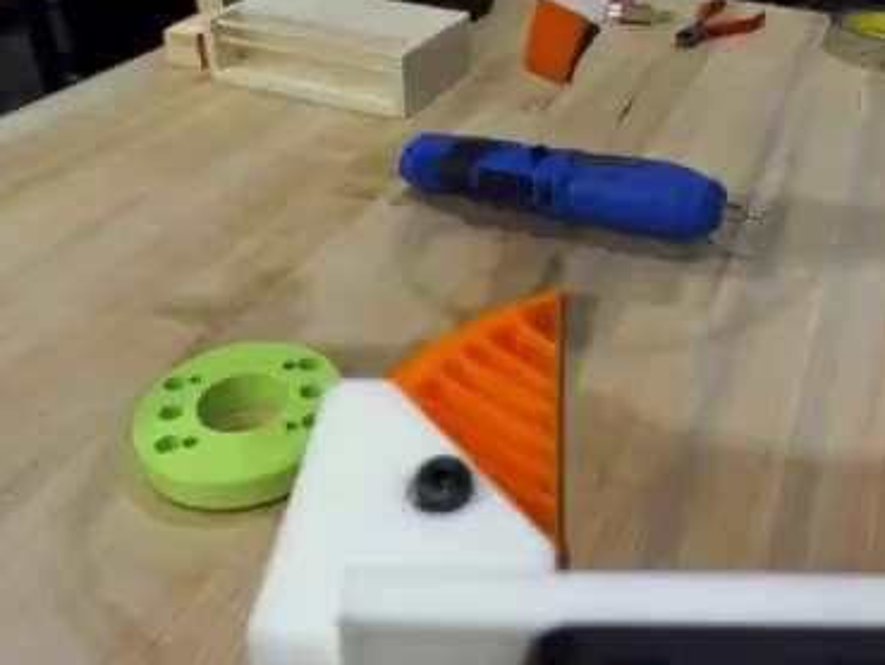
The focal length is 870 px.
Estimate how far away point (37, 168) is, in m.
0.59
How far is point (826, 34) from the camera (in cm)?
82.9
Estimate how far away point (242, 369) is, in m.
0.39
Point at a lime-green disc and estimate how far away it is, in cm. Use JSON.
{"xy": [223, 422], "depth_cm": 38.9}
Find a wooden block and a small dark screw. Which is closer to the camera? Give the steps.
Wooden block: pixel (367, 53), depth ≈ 66.6 cm
Small dark screw: pixel (441, 491), depth ≈ 13.0 cm
Compare the depths: 13.0 < 66.6
Closer to the camera: small dark screw
